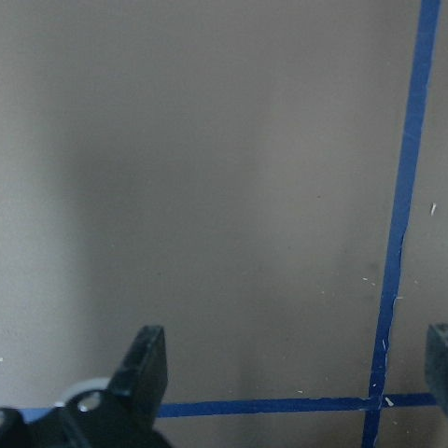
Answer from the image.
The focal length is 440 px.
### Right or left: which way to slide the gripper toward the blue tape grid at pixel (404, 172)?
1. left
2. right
2

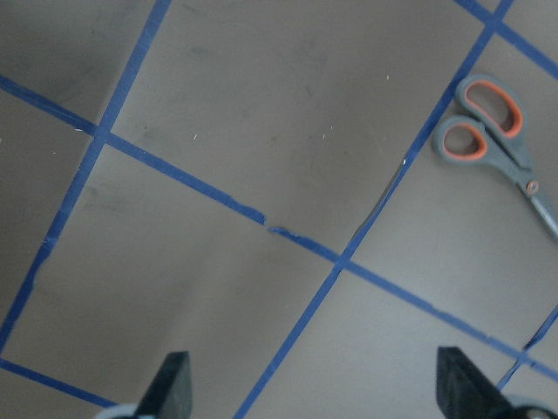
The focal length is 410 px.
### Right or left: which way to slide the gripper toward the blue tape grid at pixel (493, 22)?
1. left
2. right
2

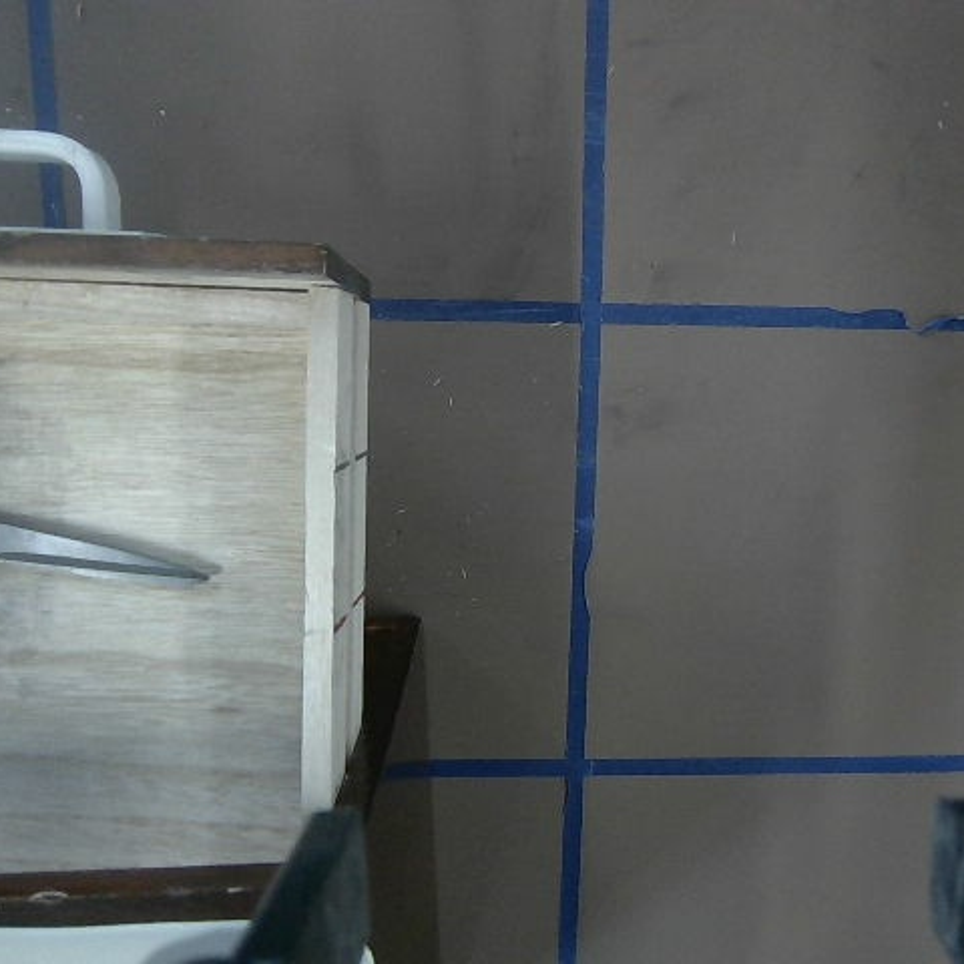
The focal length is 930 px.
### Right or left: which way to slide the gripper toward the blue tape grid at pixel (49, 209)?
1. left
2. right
1

